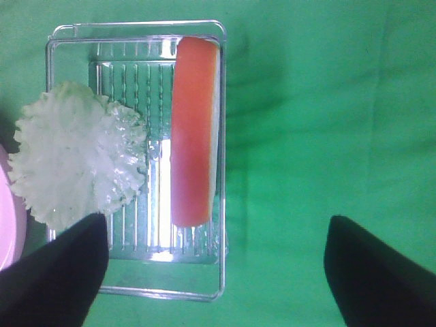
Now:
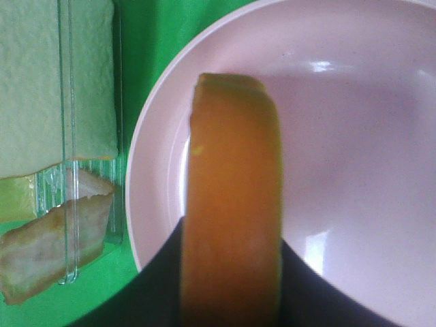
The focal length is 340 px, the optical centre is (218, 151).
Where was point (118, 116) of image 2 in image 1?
out of view
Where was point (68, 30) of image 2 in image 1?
out of view
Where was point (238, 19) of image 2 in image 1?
out of view
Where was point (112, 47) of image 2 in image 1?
out of view
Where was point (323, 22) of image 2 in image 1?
out of view
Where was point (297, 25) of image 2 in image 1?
out of view
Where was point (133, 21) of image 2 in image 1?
out of view
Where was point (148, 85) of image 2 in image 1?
out of view
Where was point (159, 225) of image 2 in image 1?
out of view
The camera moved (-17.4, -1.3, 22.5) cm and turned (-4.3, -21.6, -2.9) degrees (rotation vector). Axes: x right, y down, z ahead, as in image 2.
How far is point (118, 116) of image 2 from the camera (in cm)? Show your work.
Same point in image 1: out of view, so can't triangulate
Depth ≈ 22.6 cm
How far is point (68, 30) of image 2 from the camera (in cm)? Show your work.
Same point in image 1: out of view, so can't triangulate
Depth ≈ 18.3 cm
